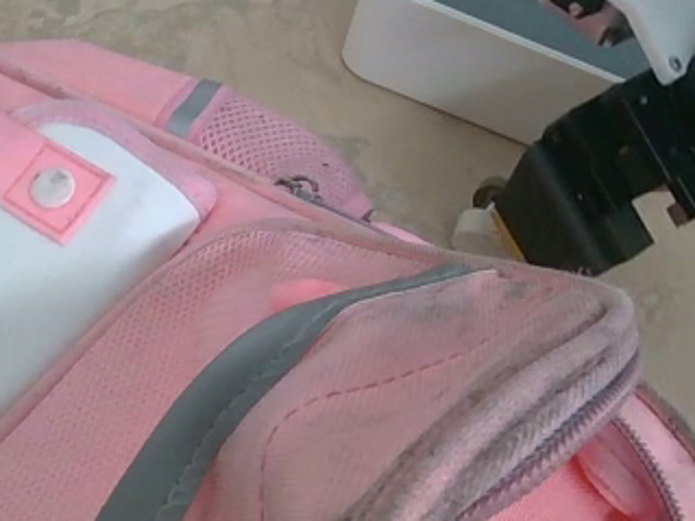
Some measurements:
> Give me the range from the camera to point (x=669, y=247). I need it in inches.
Around 19.1 inches.
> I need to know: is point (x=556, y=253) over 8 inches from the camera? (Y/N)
Y.
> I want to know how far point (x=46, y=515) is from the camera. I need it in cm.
Around 18.4 centimetres.
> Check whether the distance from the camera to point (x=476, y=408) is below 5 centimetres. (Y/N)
N.
